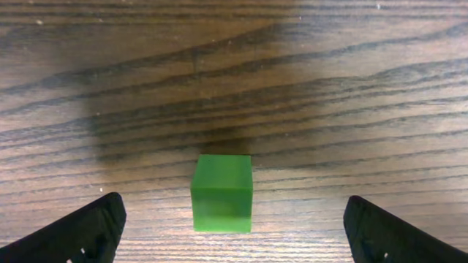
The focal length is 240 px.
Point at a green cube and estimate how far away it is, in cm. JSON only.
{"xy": [221, 188], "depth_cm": 9.5}
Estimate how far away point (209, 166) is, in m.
0.110
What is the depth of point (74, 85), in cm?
10.7
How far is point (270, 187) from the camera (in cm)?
12.9
